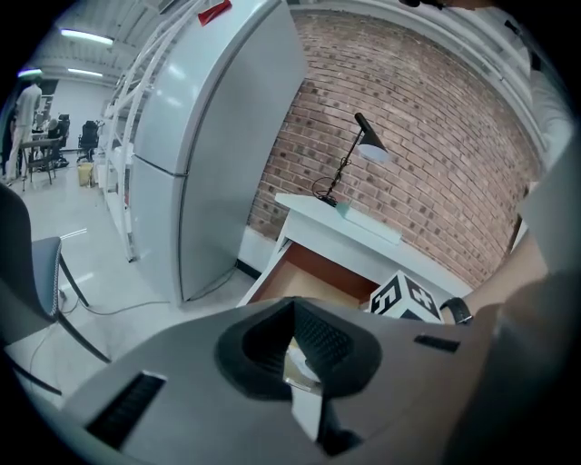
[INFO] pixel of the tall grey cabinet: column 218, row 137
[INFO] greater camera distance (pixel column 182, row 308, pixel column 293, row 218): pixel column 182, row 308
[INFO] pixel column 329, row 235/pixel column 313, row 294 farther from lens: pixel column 313, row 294
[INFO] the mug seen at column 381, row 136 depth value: can't see any mug
